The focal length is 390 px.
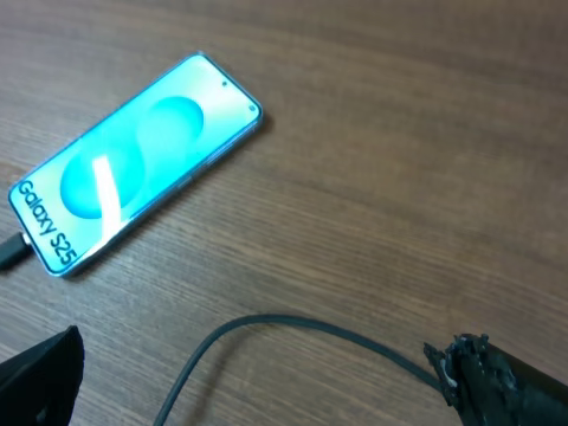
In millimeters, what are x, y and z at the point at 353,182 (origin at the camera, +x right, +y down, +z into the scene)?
(37, -16, 208)

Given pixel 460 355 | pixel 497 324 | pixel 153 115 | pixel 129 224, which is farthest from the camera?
pixel 153 115

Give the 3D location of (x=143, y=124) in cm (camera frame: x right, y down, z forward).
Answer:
(-8.2, -5.2, 22.1)

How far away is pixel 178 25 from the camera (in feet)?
0.848

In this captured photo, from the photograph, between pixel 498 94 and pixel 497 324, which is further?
pixel 498 94

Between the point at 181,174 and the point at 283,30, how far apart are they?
0.395 feet

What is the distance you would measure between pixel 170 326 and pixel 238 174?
0.287ft

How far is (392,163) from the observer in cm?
21.0

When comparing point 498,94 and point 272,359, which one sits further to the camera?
point 498,94

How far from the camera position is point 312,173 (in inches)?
8.33

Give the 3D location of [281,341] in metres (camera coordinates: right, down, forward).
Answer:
(-0.002, 0.061, 0.182)

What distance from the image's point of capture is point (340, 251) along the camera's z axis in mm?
195

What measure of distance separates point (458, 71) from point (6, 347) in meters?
0.291

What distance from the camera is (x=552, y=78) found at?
0.221 metres

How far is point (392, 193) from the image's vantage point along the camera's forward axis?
0.204 m

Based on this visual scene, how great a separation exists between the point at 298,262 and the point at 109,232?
0.101 meters

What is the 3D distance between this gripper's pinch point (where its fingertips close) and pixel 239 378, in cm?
9.4

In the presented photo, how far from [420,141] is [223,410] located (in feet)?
0.557

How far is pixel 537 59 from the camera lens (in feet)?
0.742

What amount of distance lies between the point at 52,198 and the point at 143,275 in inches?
2.76

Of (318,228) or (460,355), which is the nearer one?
(460,355)

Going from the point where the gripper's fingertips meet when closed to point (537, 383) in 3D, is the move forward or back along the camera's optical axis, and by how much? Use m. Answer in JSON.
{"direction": "back", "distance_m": 0.026}

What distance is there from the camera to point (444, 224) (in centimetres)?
19.6

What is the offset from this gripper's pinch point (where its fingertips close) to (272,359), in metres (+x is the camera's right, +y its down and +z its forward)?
(-0.001, 0.034, 0.085)

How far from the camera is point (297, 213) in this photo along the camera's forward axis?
0.669 ft

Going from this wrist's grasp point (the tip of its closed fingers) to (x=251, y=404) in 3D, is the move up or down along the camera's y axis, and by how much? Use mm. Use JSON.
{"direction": "down", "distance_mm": 52}

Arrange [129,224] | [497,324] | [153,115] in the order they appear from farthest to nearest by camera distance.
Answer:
[153,115] > [129,224] > [497,324]
